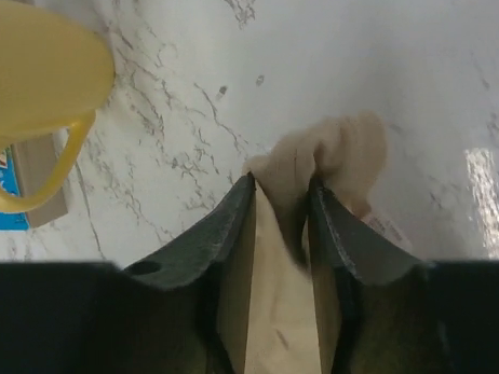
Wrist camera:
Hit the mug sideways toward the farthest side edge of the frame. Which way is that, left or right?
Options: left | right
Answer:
right
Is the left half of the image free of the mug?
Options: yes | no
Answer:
no
